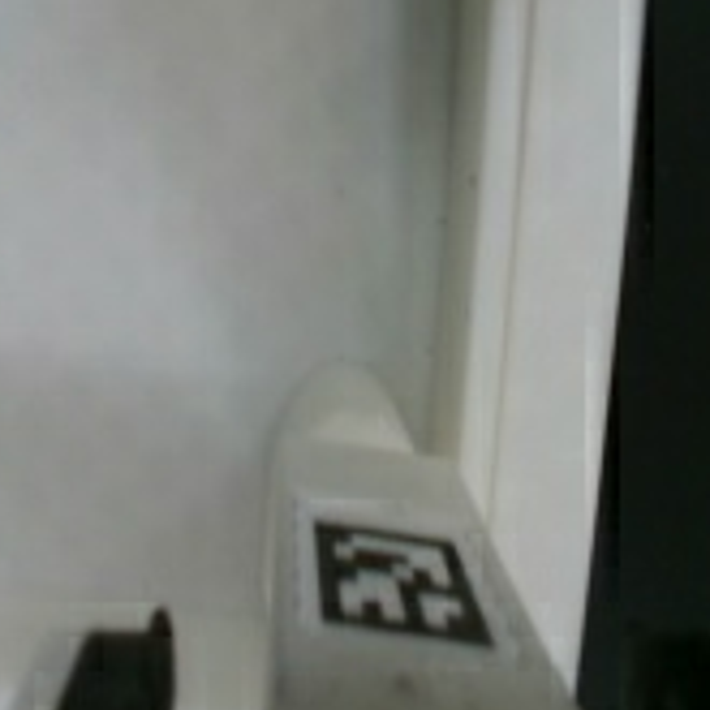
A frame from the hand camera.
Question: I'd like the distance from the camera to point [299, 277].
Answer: Roughly 14.7 centimetres from the viewpoint.

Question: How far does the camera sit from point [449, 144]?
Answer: Approximately 14.7 centimetres.

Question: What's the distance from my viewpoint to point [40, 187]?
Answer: About 14.0 centimetres.

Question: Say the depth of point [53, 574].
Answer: The depth is 14.9 centimetres.

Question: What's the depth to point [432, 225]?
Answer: Roughly 14.9 centimetres from the viewpoint.

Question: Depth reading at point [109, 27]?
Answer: 13.8 centimetres, roughly.

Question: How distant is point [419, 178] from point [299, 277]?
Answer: I get 2.9 centimetres.

